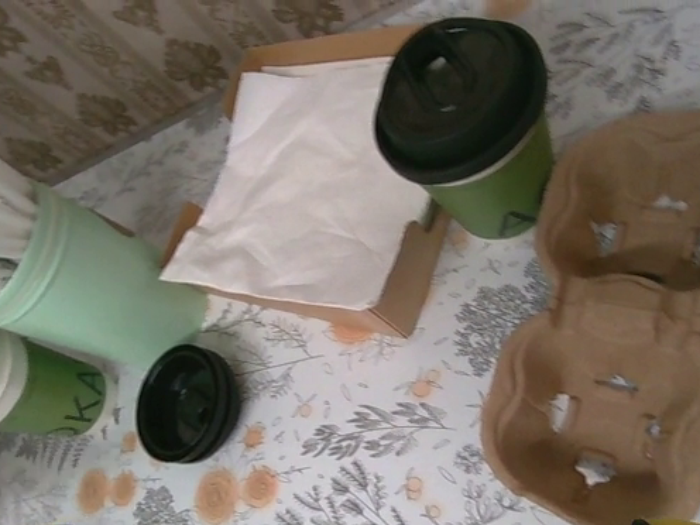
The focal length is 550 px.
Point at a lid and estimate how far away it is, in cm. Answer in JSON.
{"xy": [463, 95], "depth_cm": 25.8}
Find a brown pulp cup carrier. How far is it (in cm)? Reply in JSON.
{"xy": [604, 408], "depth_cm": 29.7}
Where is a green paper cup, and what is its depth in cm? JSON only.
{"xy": [68, 395], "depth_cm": 45.8}
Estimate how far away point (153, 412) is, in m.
0.438
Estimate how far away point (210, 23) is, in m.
0.524
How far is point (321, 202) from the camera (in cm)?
38.8
